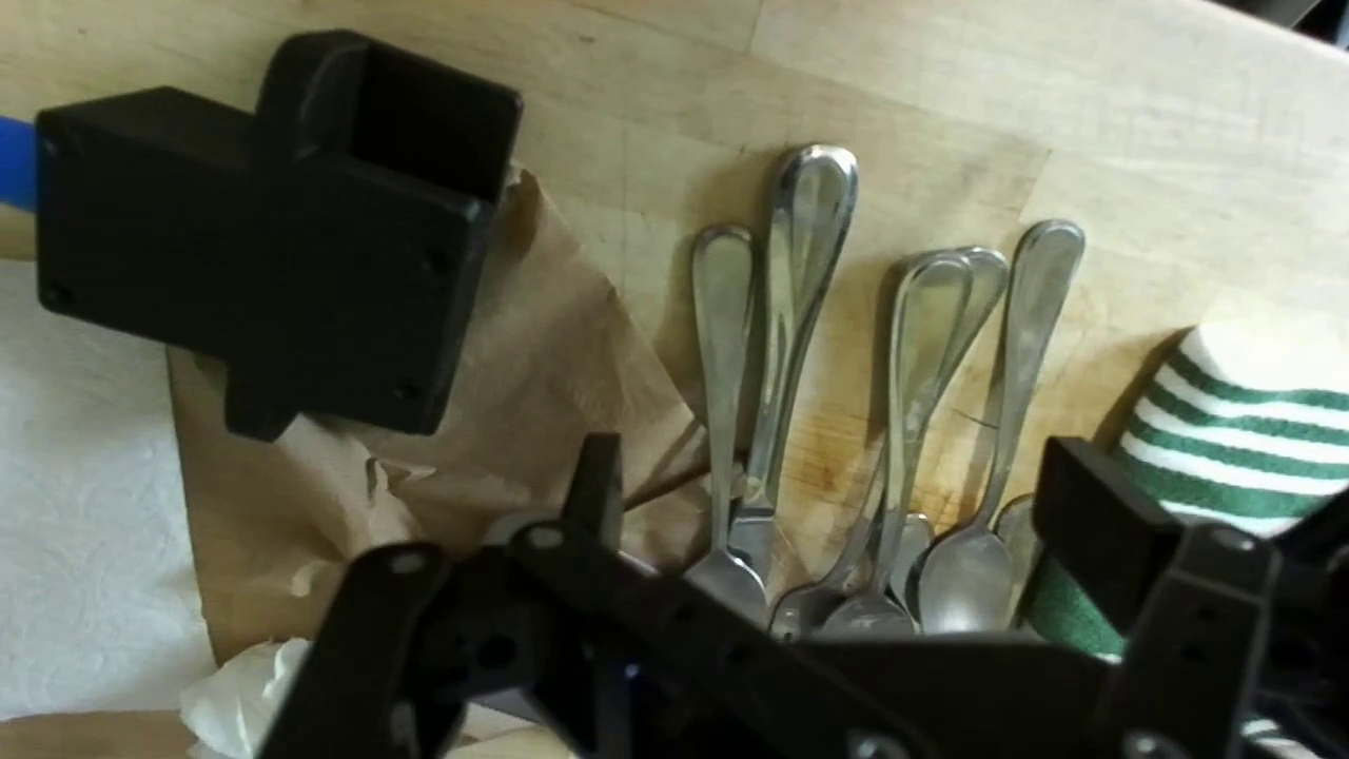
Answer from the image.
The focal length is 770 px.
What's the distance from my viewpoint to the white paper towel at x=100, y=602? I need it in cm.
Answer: 25.1 cm
